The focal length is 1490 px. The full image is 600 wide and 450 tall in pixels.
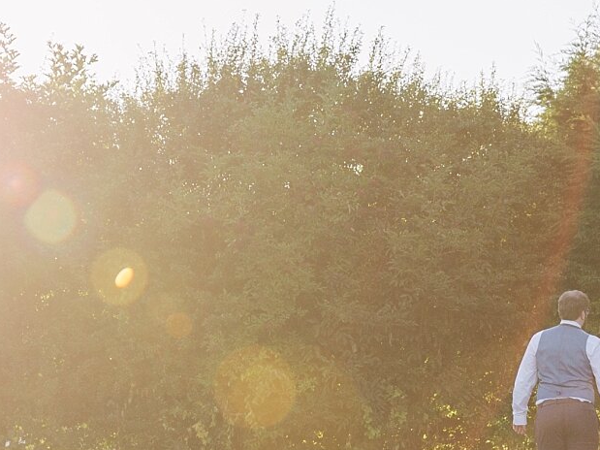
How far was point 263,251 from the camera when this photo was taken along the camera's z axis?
18.9m

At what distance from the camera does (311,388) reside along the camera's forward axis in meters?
19.1

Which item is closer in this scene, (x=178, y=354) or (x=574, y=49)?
(x=178, y=354)

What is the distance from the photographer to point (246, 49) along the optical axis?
2190 cm

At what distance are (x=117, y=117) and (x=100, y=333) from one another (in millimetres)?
3164

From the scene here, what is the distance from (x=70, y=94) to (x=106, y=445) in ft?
15.8

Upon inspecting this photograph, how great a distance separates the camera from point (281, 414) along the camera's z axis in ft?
62.7

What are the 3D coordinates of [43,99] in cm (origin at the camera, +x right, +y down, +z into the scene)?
(-357, -174, 2084)

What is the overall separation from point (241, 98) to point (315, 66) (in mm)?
1240

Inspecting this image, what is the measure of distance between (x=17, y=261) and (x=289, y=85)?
15.4 feet

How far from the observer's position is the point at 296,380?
1911 cm

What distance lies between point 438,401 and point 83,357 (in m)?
4.76

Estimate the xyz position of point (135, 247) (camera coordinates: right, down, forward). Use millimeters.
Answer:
(-2151, 299, 19469)

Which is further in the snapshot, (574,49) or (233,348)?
(574,49)

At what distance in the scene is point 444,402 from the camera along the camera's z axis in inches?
774

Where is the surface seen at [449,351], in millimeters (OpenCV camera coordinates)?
(2012, 1705, 19989)

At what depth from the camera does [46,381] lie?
64.7 ft

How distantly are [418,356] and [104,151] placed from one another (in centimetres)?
511

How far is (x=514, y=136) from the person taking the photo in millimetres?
20664

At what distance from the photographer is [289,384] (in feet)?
62.8
